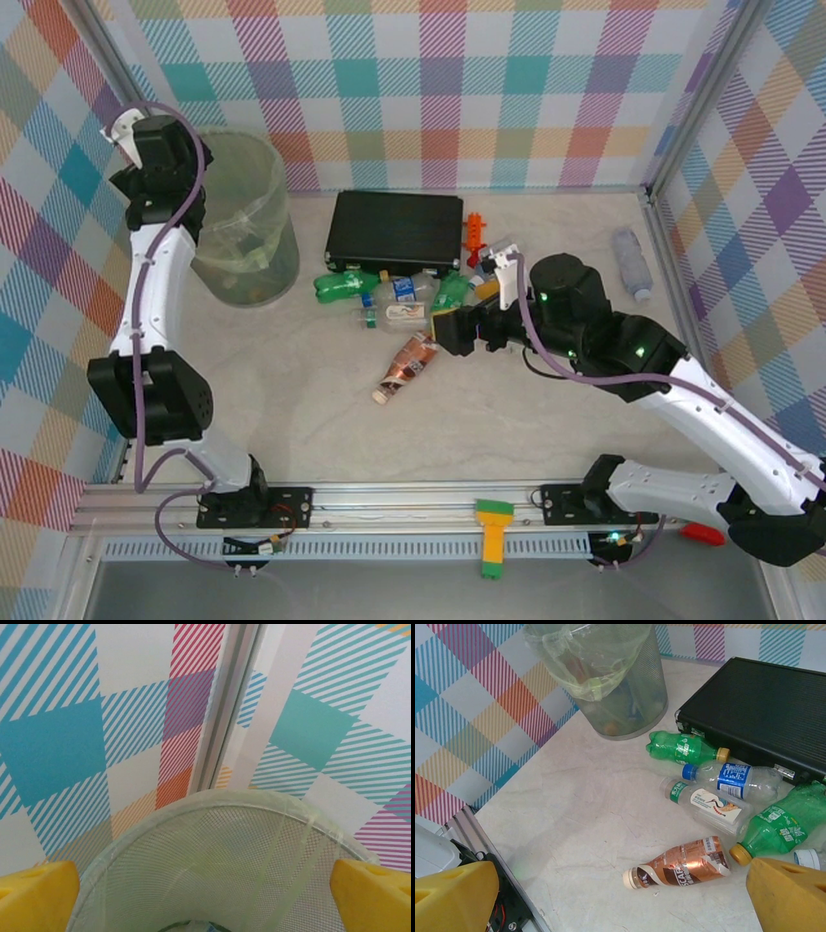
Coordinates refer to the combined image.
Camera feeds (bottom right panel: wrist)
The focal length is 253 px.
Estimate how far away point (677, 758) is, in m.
0.490
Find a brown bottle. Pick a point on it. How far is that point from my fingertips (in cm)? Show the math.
Where the fingertips would meet: pixel (621, 873), depth: about 9.3 cm
Brown bottle: pixel (682, 865), depth: about 36.1 cm
Forward = object depth - fingertip depth = 36.1 - 9.3 = 26.8 cm
Right of the fingertips: about 9.1 cm
Down from the fingertips: about 8.9 cm
Straight-line distance = sqrt(forward^2 + right^2 + down^2) = sqrt(26.8^2 + 9.1^2 + 8.9^2) = 29.7 cm
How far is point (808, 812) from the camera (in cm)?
34.1
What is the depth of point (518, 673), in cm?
67.0
